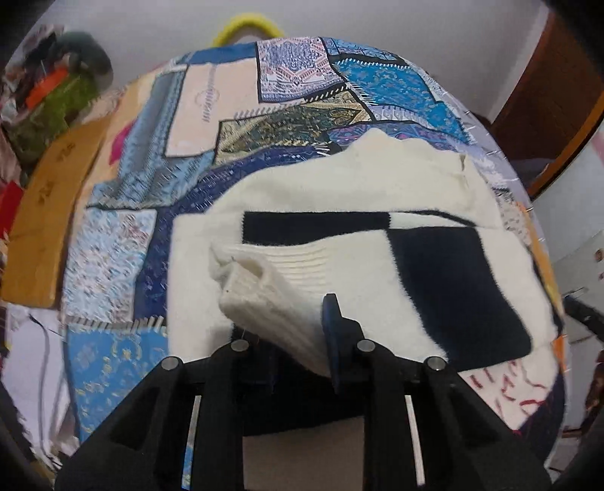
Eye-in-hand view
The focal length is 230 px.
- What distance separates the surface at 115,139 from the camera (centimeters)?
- 31.1 cm
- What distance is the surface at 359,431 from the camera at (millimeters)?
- 95 mm
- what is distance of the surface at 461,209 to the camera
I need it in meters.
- 0.188 m
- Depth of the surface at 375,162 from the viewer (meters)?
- 0.196 m
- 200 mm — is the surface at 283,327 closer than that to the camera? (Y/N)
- Y
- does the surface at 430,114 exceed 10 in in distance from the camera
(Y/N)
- Y
